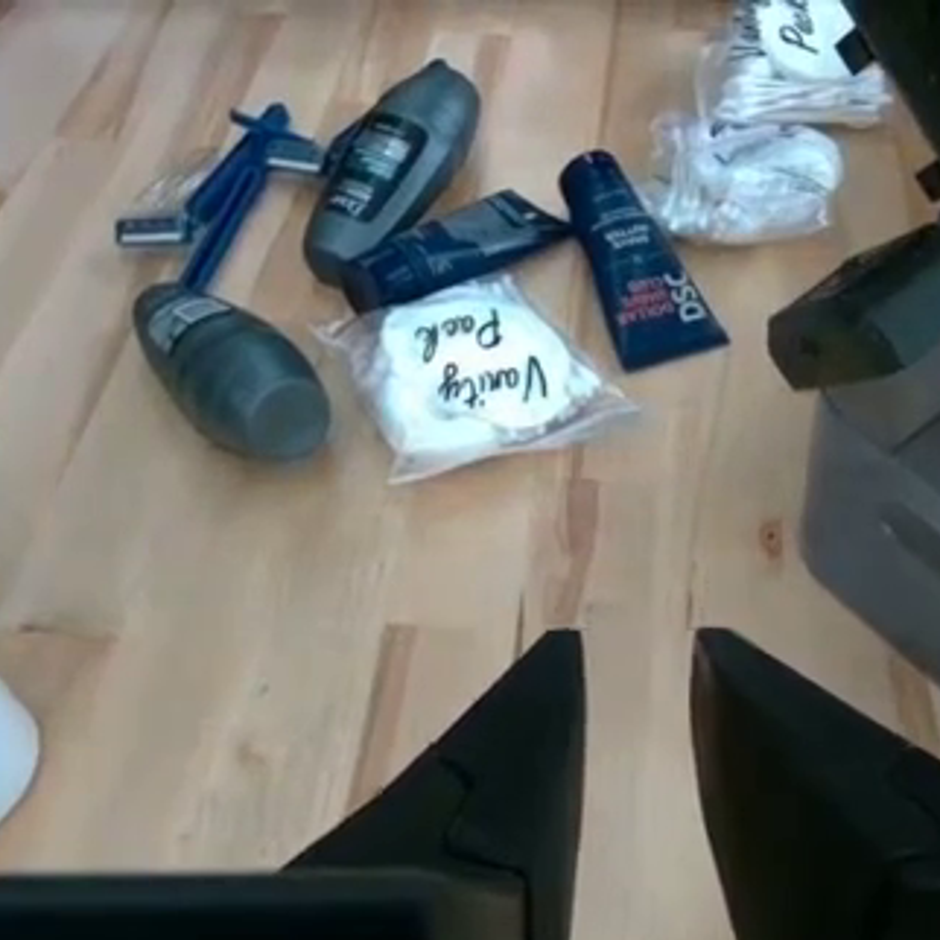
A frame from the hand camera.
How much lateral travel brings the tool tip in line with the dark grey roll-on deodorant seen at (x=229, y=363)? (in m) 0.126 meters left
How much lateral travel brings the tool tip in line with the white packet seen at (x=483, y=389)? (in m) 0.040 meters left
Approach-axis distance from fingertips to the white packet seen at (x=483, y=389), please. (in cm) about 23.9 centimeters
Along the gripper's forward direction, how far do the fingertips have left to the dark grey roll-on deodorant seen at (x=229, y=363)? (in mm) about 229 millimeters
